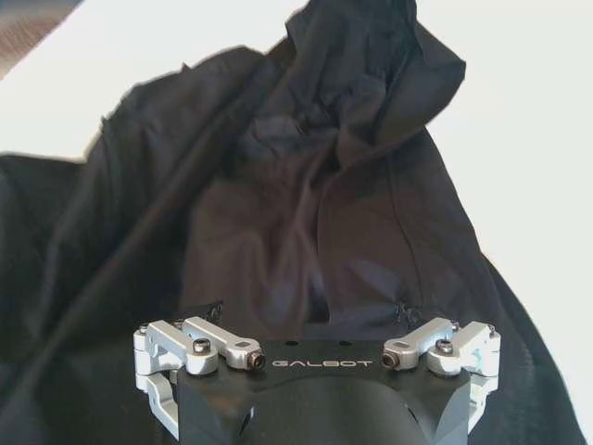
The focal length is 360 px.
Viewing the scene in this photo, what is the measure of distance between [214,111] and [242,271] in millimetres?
182

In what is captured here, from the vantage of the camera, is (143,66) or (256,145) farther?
(143,66)

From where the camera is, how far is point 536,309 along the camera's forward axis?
27.3 centimetres

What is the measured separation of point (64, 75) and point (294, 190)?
0.475 metres

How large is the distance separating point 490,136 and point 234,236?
304 mm

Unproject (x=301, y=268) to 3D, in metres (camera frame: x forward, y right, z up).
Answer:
(0.251, 0.007, -0.029)

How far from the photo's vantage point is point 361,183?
11.68 inches

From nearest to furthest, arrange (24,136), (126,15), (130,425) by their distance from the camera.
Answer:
1. (130,425)
2. (24,136)
3. (126,15)

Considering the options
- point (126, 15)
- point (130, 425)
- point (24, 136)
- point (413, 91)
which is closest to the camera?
point (130, 425)

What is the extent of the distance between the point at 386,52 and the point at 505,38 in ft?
0.936

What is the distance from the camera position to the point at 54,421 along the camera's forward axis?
23.2 centimetres

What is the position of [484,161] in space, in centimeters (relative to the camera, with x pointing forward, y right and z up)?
(37.3, 19.9, 6.6)

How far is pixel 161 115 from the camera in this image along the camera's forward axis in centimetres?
34.4

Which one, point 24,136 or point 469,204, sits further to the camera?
point 24,136

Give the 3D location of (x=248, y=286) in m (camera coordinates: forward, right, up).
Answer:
(0.254, -0.030, -0.042)

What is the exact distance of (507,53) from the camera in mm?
481

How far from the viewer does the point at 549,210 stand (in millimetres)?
325

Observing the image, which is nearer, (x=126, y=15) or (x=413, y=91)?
(x=413, y=91)

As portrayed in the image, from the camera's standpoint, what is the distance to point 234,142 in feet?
1.175

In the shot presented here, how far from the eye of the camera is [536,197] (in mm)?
336

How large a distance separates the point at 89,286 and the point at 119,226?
5.1 cm

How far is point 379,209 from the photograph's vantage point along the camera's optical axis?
0.283 metres

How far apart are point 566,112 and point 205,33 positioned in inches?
20.91
